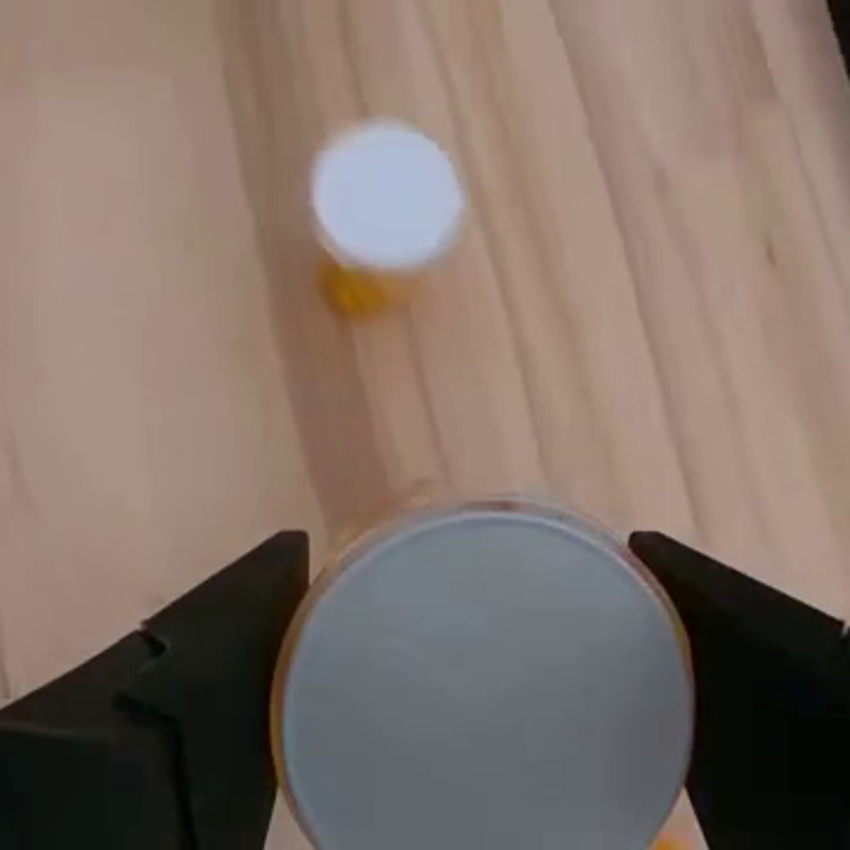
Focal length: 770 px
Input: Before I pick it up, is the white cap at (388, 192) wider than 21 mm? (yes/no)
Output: yes
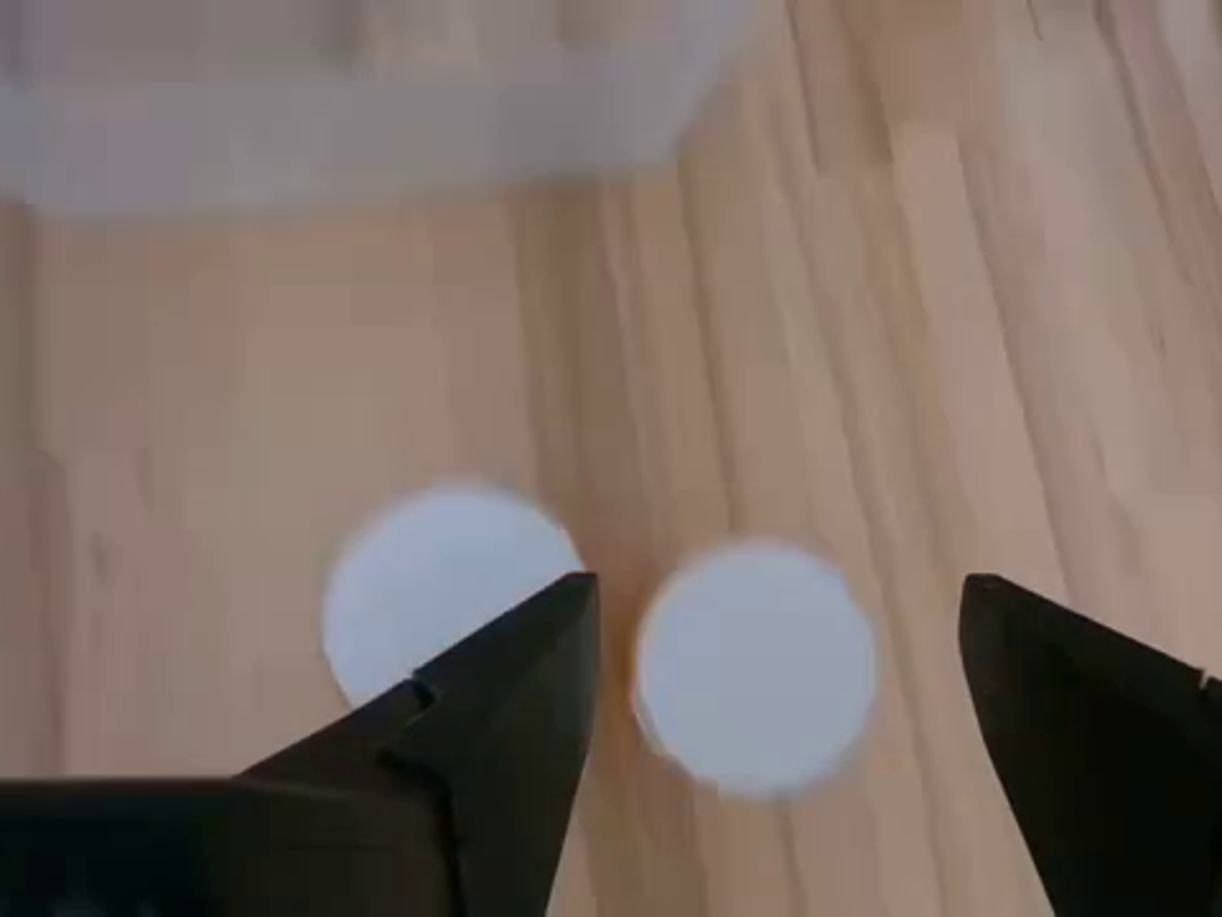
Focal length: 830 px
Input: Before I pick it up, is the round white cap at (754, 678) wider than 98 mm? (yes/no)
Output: no
